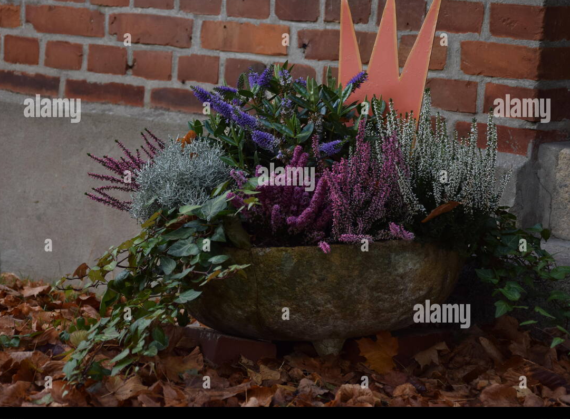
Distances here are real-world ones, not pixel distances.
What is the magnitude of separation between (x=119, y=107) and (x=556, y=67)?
1723mm

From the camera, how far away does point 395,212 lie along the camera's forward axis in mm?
2218

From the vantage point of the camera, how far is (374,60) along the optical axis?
2.56 m

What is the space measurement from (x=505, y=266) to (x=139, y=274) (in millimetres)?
1059

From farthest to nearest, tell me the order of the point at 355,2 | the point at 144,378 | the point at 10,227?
the point at 10,227, the point at 355,2, the point at 144,378

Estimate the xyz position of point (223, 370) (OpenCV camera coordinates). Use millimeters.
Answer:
(-172, 449, 2245)

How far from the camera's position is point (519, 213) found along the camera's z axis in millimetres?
2651

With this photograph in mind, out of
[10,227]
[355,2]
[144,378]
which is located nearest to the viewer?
[144,378]

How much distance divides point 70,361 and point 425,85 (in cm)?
149

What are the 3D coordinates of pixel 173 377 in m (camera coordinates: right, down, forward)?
(-0.30, 0.45, 2.18)

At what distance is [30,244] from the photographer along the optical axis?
3.54 metres

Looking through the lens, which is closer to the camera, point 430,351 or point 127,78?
point 430,351

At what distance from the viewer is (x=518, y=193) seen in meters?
2.63

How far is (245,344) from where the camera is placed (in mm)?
2262

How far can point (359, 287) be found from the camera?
6.86ft

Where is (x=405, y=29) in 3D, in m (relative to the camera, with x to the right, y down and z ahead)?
(0.42, -0.63, 2.82)

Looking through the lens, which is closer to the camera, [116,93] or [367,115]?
[367,115]

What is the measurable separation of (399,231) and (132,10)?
175cm

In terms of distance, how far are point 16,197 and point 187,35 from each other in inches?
42.7

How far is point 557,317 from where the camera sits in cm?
231

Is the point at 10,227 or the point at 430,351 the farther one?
the point at 10,227

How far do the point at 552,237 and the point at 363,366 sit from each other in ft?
2.94

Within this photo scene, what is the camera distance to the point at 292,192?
214 cm
